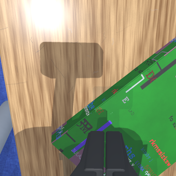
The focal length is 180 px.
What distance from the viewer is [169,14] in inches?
8.24

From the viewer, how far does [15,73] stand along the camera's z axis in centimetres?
20.3

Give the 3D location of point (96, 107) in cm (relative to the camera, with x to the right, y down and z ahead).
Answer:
(1.0, 2.3, 20.6)

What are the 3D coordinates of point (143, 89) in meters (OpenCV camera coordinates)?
(0.068, 0.002, 0.208)

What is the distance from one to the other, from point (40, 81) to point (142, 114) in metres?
0.132

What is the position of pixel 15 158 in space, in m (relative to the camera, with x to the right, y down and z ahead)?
(-0.390, 0.386, 1.008)

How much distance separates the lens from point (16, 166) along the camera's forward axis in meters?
1.023

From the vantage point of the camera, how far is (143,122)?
22.2 cm

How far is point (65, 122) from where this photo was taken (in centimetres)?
22.8

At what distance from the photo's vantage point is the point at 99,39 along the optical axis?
0.674 ft

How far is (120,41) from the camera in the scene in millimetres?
210

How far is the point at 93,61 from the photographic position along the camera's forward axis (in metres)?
0.212

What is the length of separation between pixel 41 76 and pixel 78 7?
87 mm

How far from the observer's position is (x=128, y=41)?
0.694 ft

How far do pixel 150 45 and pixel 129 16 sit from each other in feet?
0.148
